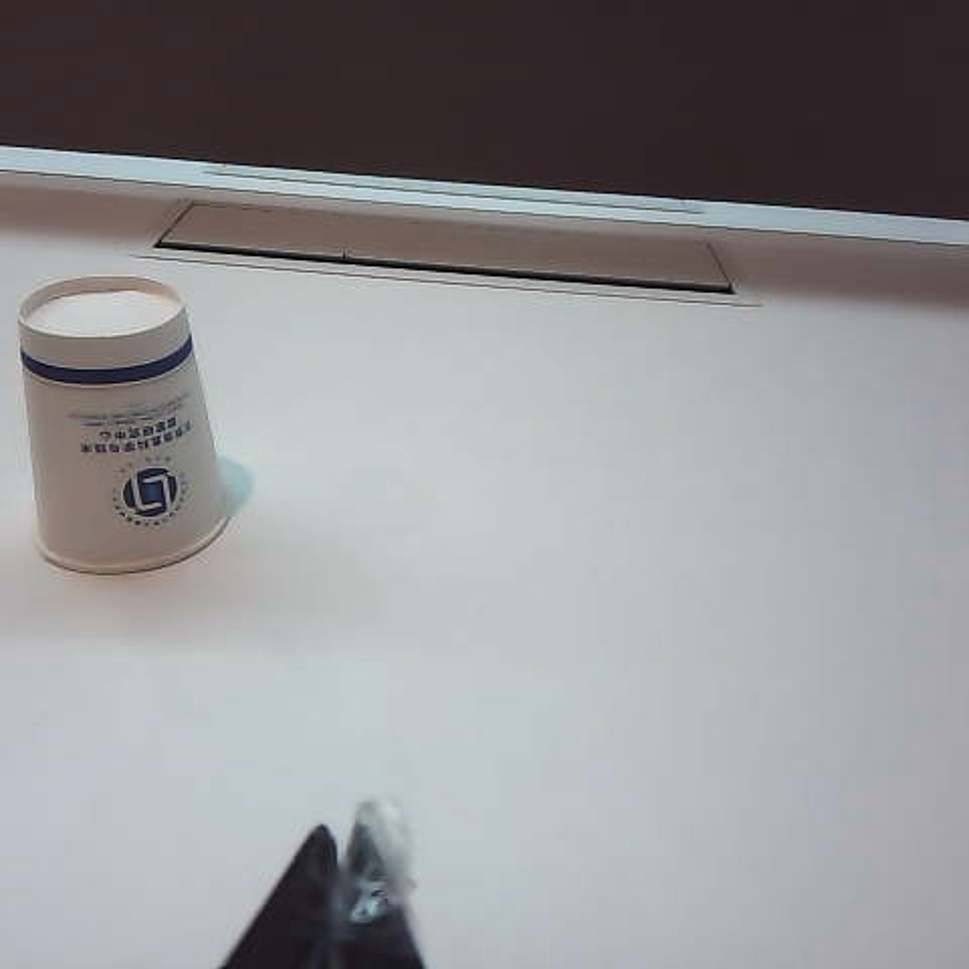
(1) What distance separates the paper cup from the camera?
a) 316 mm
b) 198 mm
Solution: a
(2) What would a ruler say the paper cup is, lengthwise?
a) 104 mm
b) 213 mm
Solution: a
